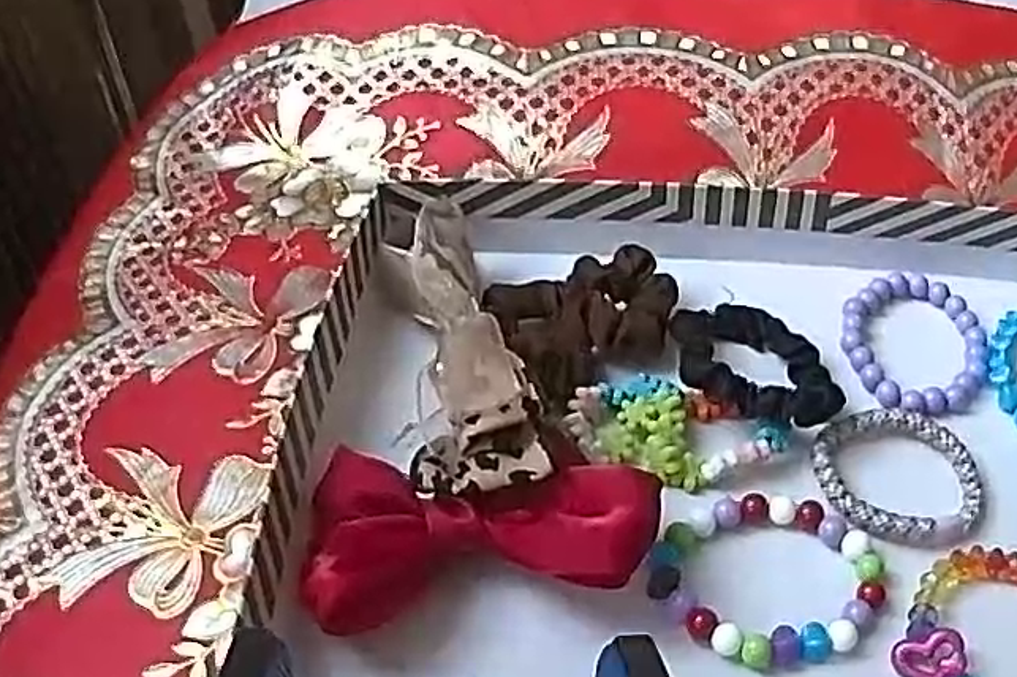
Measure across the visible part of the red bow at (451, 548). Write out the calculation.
True span: about 10.0 cm
Edge pixels: (314, 540), (643, 560)
Span in the image = sqrt((643 - 314)^2 + (560 - 540)^2) = 330 px
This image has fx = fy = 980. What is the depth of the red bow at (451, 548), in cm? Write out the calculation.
Depth = focal length * true span / span in the image = 980 * 10.0 / 330 = 29.7 cm
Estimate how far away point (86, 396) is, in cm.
37.8
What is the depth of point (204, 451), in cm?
35.2
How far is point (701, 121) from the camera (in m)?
0.426
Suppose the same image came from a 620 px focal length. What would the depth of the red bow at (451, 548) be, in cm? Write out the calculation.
Depth = focal length * true span / span in the image = 620 * 10.0 / 330 = 18.8 cm
